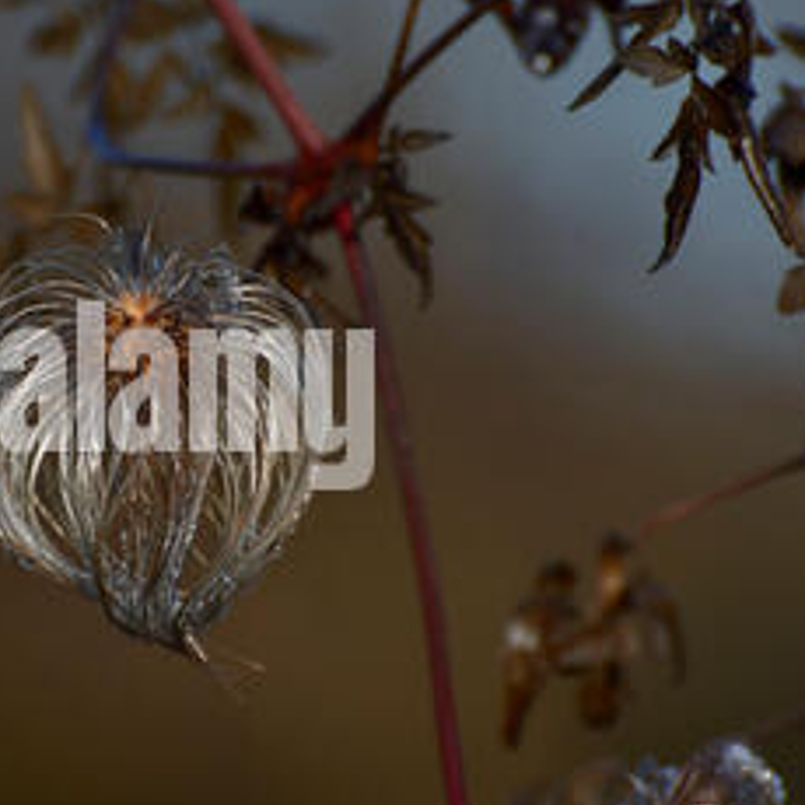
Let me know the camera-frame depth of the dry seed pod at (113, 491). About 10.6 inches.
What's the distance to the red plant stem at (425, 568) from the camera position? About 12.0 inches.
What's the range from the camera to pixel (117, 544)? About 10.7 inches.
